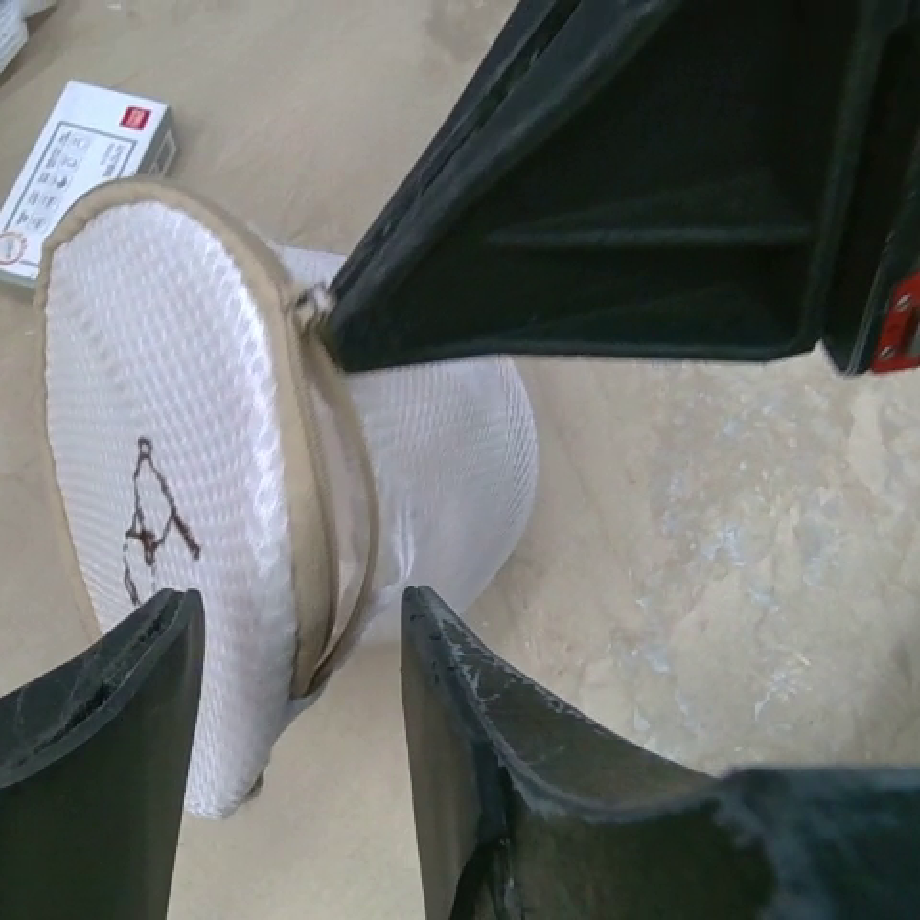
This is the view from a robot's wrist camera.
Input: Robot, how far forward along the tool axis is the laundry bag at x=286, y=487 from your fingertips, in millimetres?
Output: 14mm
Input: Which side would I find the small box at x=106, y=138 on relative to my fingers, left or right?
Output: Left
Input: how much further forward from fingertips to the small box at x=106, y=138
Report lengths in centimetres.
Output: 30cm
